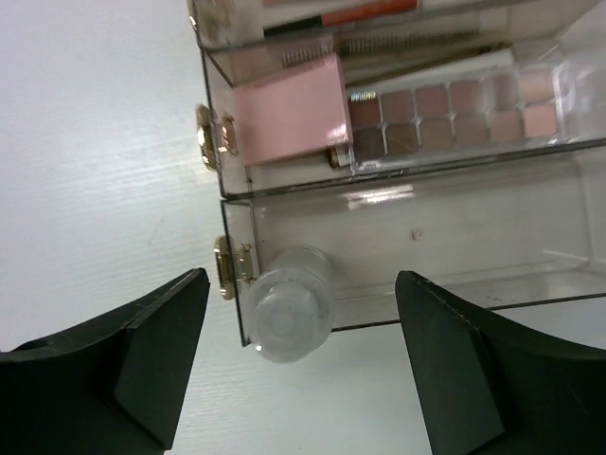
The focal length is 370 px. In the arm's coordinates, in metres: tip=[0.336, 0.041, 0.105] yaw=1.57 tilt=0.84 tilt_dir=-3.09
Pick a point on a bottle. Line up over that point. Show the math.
Bottle: pixel (294, 299)
Where the gripper would land: (300, 275)
Error right in the picture ≈ -0.002 m
Error up in the picture ≈ -0.007 m
Picture right, in the arm's axes = (cos(yaw), sin(yaw)) = (cos(1.57), sin(1.57)) = (0.001, 1.000)
Picture up, in the arm's axes = (-sin(yaw), cos(yaw)) = (-1.000, 0.001)
Move = error right * picture right + error up * picture up = -0.002 * (0.001, 1.000) + (-0.007) * (-1.000, 0.001) = (0.007, -0.002) m
New position = tip + move = (0.336, 0.041) + (0.007, -0.002) = (0.343, 0.039) m
Distance to move = sqrt(0.007^2 + (-0.002)^2) = 0.007 m
Lined up already (within 0.02 m)? 0.007 < 0.02, so yes
